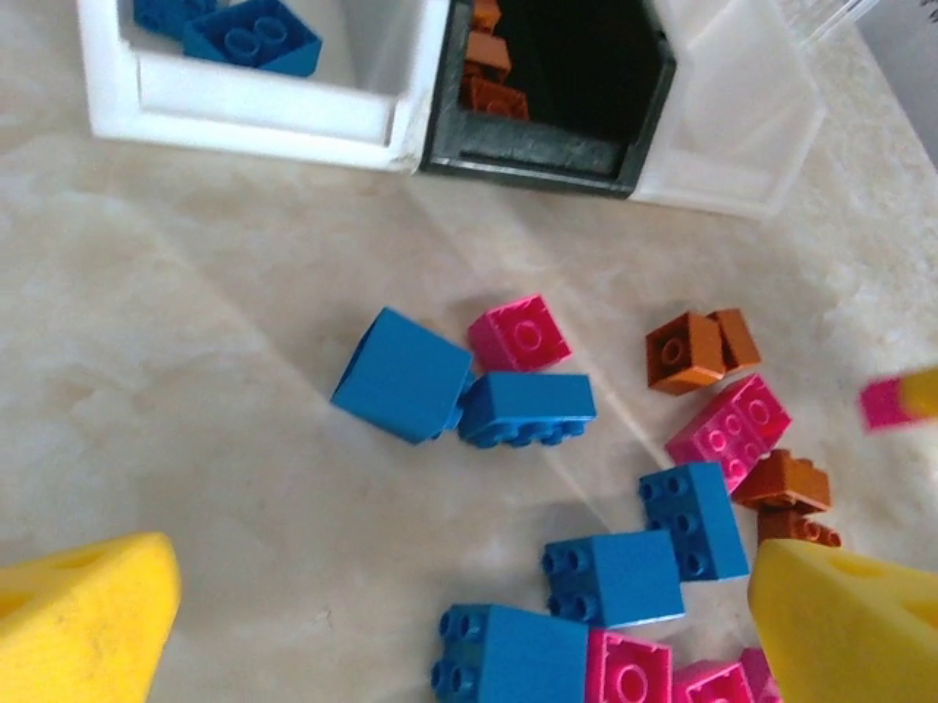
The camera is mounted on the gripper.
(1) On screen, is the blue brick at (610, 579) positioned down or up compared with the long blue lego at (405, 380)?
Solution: down
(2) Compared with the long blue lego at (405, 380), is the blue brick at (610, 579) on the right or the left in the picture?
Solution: right
